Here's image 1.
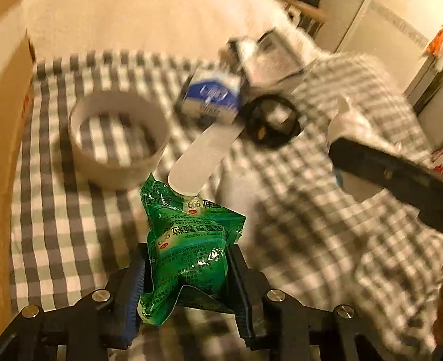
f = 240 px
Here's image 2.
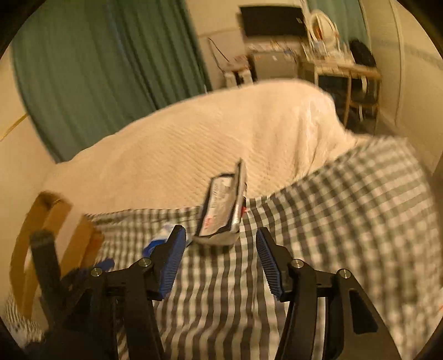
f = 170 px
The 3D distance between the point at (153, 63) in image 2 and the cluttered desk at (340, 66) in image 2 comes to 2.043 metres.
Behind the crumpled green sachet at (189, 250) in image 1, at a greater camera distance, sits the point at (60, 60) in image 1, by 0.084 metres.
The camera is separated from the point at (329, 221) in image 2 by 0.152 metres.
